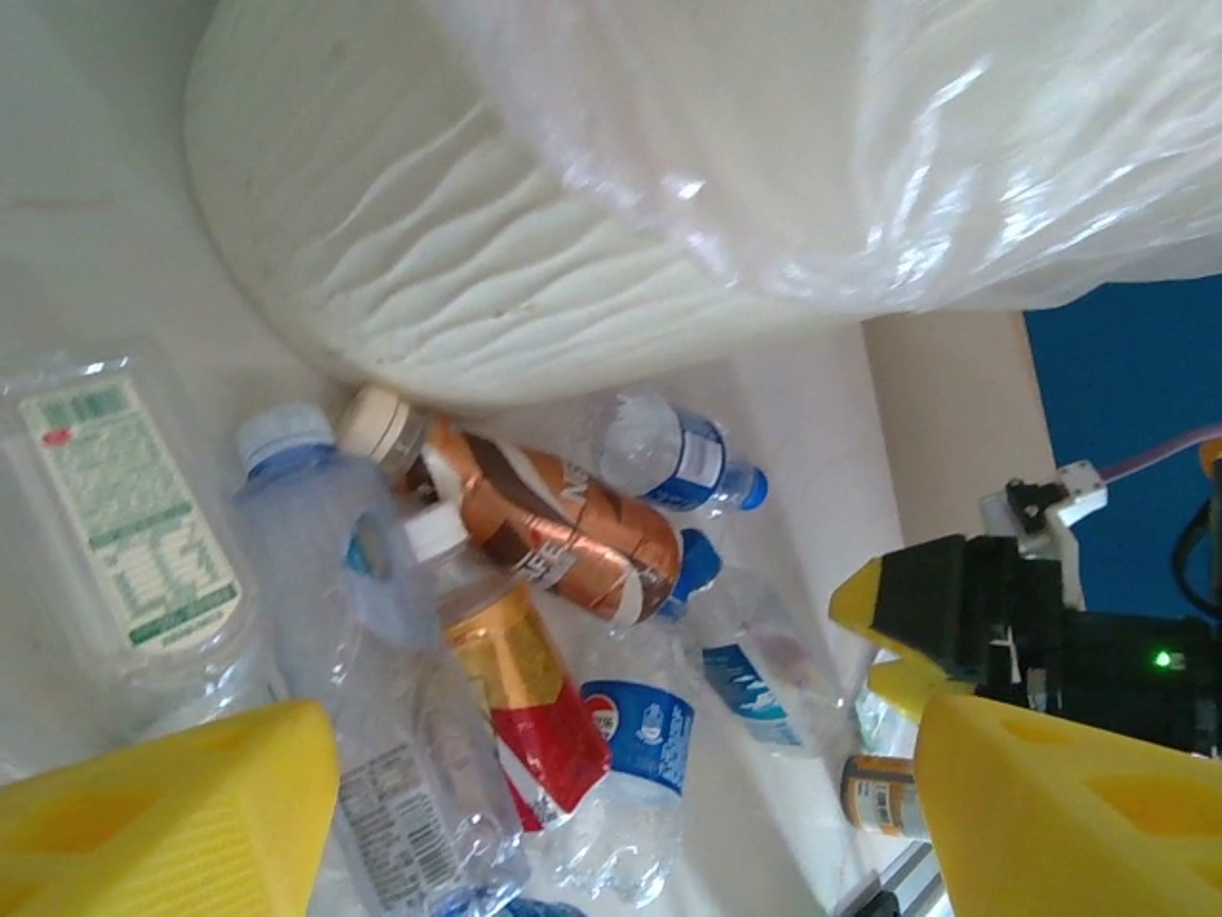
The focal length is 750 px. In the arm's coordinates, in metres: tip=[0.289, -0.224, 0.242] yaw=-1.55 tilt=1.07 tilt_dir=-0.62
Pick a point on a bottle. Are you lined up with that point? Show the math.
Bottle: pixel (426, 820)
Spot straight below the gripper: (150, 725)
Error right in the picture ≈ 0.065 m
Error up in the picture ≈ -0.027 m
Picture right, in the arm's axes = (cos(yaw), sin(yaw)) = (cos(-1.55), sin(-1.55)) = (0.021, -1.000)
Picture up, in the arm's axes = (-sin(yaw), cos(yaw)) = (1.000, 0.021)
Move = error right × picture right + error up × picture up = 0.065 × (0.021, -1.000) + (-0.027) × (1.000, 0.021) = (-0.026, -0.066) m
New position = tip + move = (0.289, -0.224) + (-0.026, -0.066) = (0.263, -0.290) m
Distance to move = √((-0.026)² + (-0.066)²) = 0.071 m
Lined up (within 0.02 m)? 0.071 ≥ 0.02, so no
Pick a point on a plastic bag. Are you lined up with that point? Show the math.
Plastic bag: pixel (875, 157)
Spot straight below the gripper: (150, 725)
Error right in the picture ≈ 0.035 m
Error up in the picture ≈ 0.093 m
Picture right, in the arm's axes = (cos(yaw), sin(yaw)) = (cos(-1.55), sin(-1.55)) = (0.021, -1.000)
Picture up, in the arm's axes = (-sin(yaw), cos(yaw)) = (1.000, 0.021)
Move = error right × picture right + error up × picture up = 0.035 × (0.021, -1.000) + 0.093 × (1.000, 0.021) = (0.094, -0.033) m
New position = tip + move = (0.289, -0.224) + (0.094, -0.033) = (0.383, -0.257) m
Distance to move = √(0.094² + (-0.033)²) = 0.100 m
Lined up (within 0.02 m)? 0.100 ≥ 0.02, so no
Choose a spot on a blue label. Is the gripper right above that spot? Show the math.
Blue label: pixel (642, 721)
Spot straight below the gripper: (150, 725)
Error right in the picture ≈ 0.200 m
Error up in the picture ≈ 0.000 m
Picture right, in the arm's axes = (cos(yaw), sin(yaw)) = (cos(-1.55), sin(-1.55)) = (0.021, -1.000)
Picture up, in the arm's axes = (-sin(yaw), cos(yaw)) = (1.000, 0.021)
Move = error right × picture right + error up × picture up = 0.200 × (0.021, -1.000) + 0.000 × (1.000, 0.021) = (0.004, -0.200) m
New position = tip + move = (0.289, -0.224) + (0.004, -0.200) = (0.293, -0.424) m
Distance to move = √(0.004² + (-0.200)²) = 0.200 m
Lined up (within 0.02 m)? 0.200 ≥ 0.02, so no
